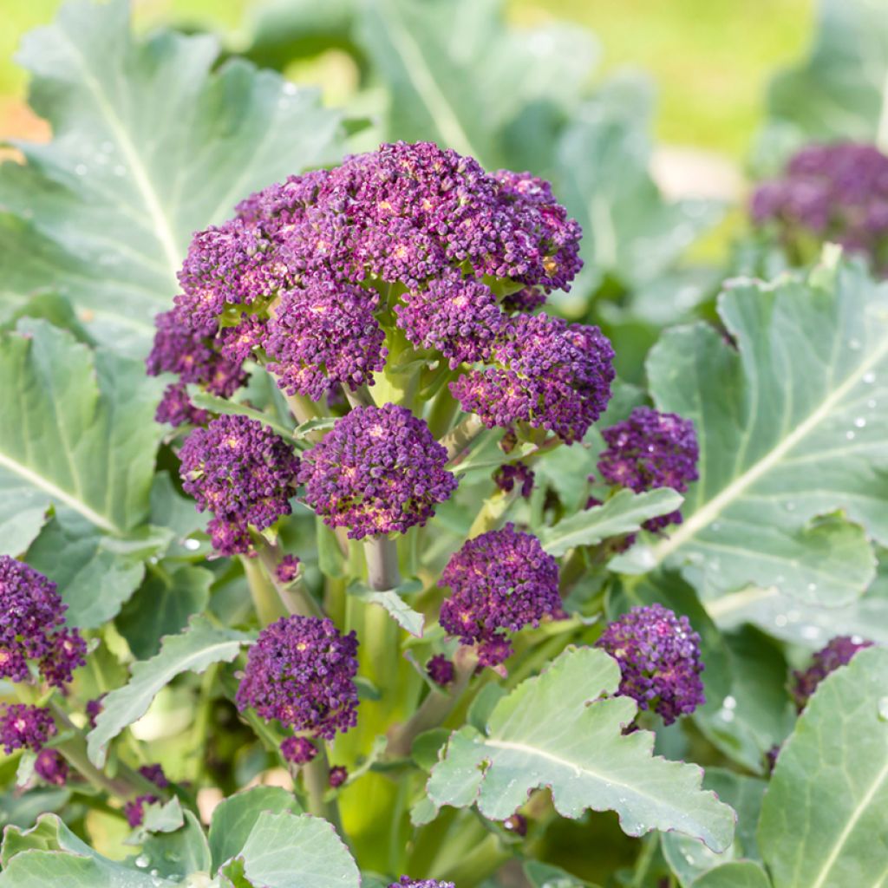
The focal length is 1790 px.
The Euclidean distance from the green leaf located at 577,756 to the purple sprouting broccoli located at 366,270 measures 0.14 m.
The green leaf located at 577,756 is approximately 0.04 m in width.
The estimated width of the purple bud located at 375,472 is 0.04 m.
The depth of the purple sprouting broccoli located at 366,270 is 0.46 m.
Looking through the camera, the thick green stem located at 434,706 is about 0.52 m away.
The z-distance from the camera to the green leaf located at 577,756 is 0.47 m.
